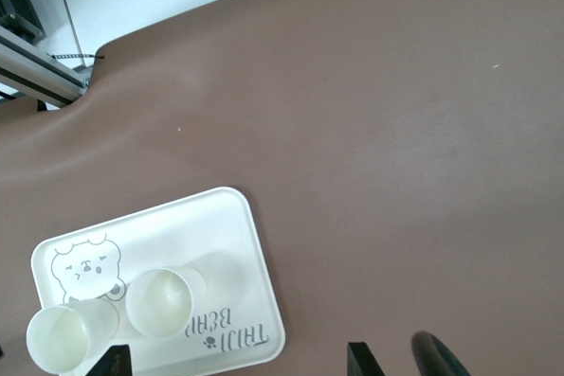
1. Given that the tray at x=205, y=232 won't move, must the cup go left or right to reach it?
right
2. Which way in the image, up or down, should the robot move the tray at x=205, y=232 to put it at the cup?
down
